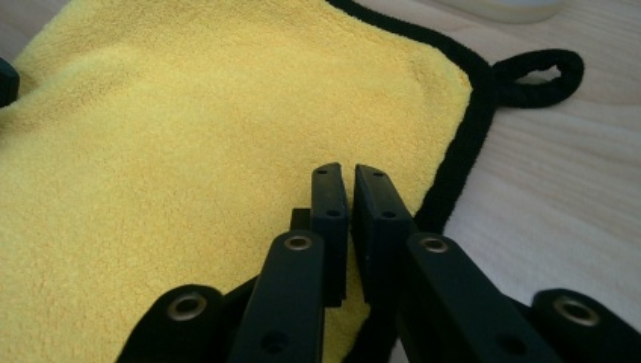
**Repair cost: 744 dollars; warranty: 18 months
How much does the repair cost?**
The repair costs 744 dollars.

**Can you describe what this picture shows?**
A black robot gripper is positioned over a yellow cloth with black edging and a hanging loop, lying on a light wood-grain surface.

**how far the table at (558, 197) from the point at (259, 47)
Use cm. Roughly is fine.**
about 13 cm

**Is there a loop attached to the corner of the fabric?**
Yes, there is a black loop at the corner of the fabric.

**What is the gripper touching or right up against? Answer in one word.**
Cloth

